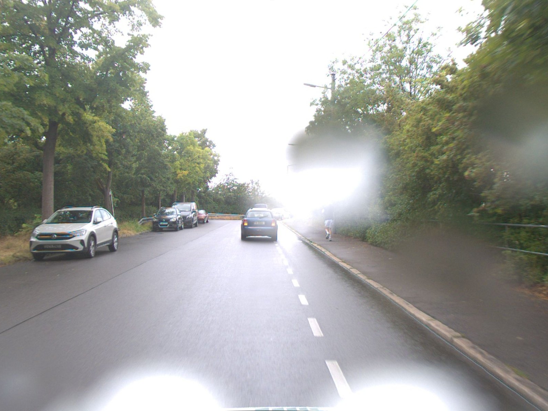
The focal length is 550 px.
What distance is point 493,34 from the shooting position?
4376 mm

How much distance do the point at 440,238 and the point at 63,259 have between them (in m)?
10.9

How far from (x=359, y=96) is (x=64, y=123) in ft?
49.1

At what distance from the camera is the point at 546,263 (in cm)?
970

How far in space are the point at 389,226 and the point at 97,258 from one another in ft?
32.4

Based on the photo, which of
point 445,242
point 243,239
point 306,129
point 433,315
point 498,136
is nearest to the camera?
point 498,136

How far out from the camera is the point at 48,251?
52.2 ft

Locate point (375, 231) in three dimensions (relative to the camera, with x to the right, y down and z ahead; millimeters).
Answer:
(3855, 925, 21137)

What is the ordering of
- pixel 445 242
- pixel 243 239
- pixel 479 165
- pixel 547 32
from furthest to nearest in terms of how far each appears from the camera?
pixel 243 239 > pixel 445 242 > pixel 479 165 > pixel 547 32

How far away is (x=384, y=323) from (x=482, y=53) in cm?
392

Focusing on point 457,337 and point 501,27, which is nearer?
point 501,27

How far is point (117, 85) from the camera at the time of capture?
63.9ft

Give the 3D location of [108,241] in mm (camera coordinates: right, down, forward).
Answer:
(-5486, 1132, 18309)

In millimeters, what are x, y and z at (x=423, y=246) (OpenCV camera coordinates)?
(4191, 1100, 15585)

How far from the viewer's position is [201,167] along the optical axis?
2312 inches

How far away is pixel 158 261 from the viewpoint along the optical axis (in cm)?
1518

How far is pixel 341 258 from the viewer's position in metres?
16.5

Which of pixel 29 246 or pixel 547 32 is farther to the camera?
pixel 29 246

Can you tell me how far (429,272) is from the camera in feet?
41.0

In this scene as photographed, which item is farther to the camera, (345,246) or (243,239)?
(243,239)

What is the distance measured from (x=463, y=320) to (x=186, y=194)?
5445cm

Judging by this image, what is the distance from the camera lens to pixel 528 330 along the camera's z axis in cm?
658

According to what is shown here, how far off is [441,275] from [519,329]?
17.7 ft
